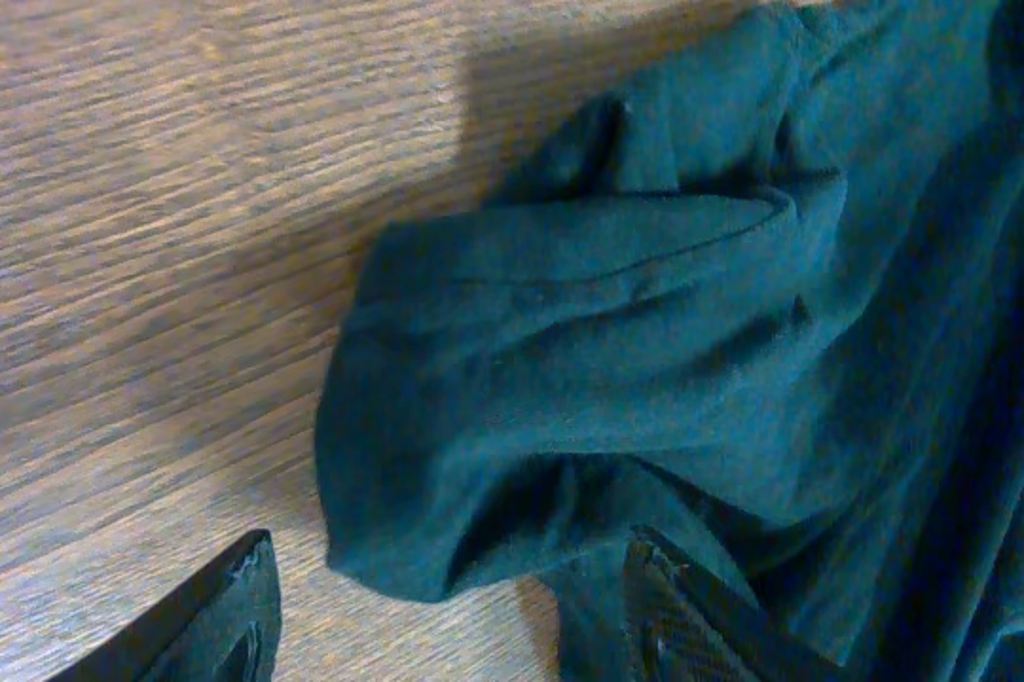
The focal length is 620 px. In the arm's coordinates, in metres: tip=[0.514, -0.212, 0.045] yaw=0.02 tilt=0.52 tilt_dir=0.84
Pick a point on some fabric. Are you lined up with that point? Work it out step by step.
Fabric: pixel (712, 347)
Going straight down, the gripper lands at: (412, 517)
Offset right in the picture ≈ 0.071 m
Offset up in the picture ≈ 0.030 m
Picture right, in the arm's axes = (cos(yaw), sin(yaw)) = (cos(0.02), sin(0.02)) = (1.000, 0.020)
Picture up, in the arm's axes = (-sin(yaw), cos(yaw)) = (-0.020, 1.000)
Move = offset right · picture right + offset up · picture up = 0.071 · (1.000, 0.020) + 0.030 · (-0.020, 1.000) = (0.070, 0.031) m
Goal = tip + move = (0.514, -0.212) + (0.070, 0.031) = (0.584, -0.181) m
Length of the move = √(0.070² + 0.031²) = 0.077 m
Lined up (within 0.02 m)? 0.077 ≥ 0.02, so no
